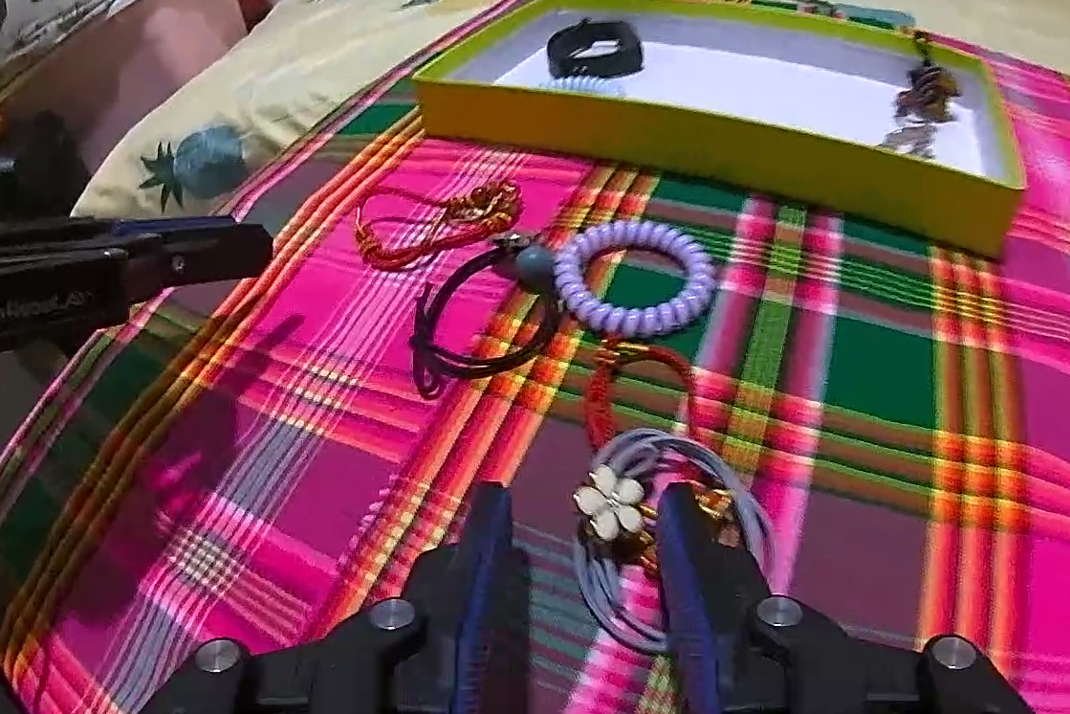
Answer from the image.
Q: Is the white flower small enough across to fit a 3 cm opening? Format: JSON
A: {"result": true}
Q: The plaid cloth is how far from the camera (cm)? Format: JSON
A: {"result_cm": 13.3}
